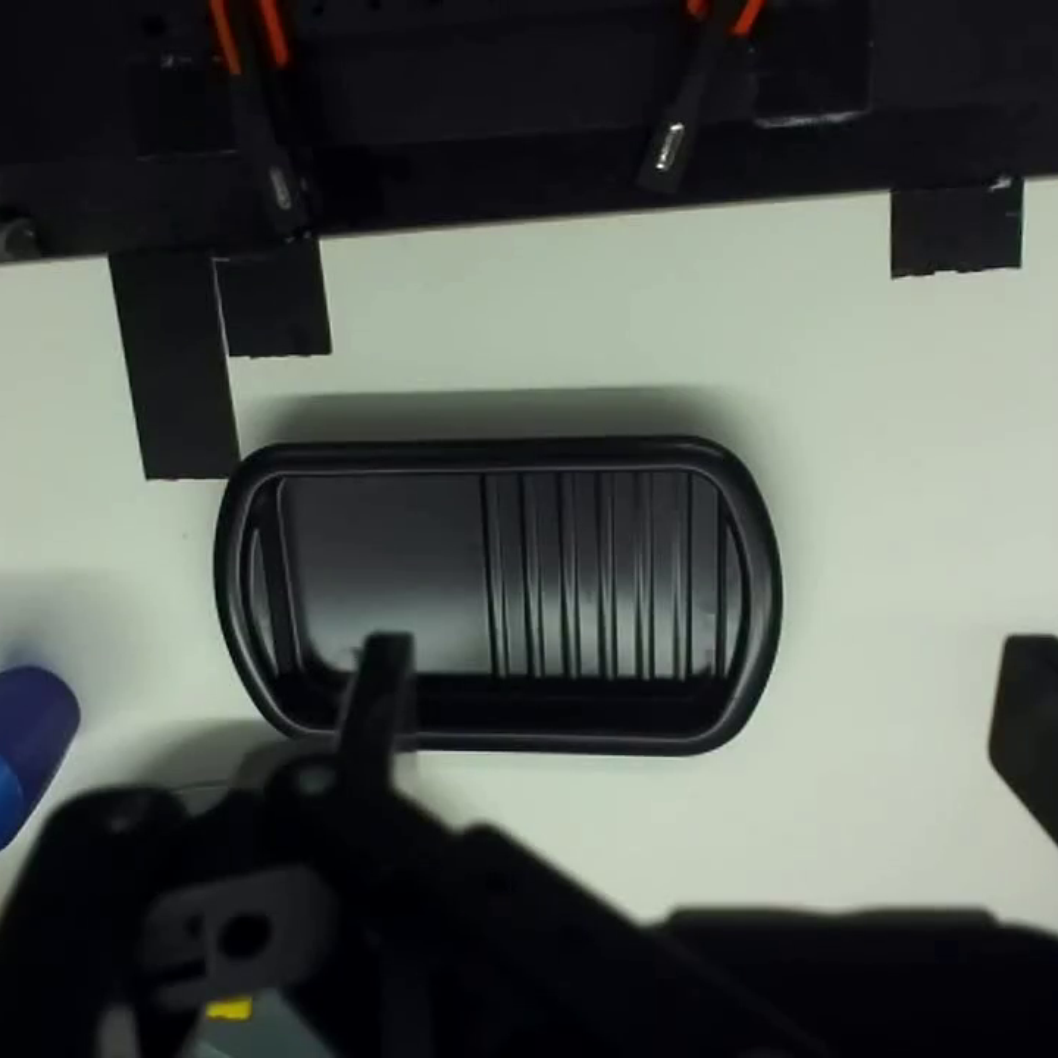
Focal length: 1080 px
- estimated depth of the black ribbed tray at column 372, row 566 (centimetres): 52.3
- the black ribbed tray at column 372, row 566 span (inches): 10.3
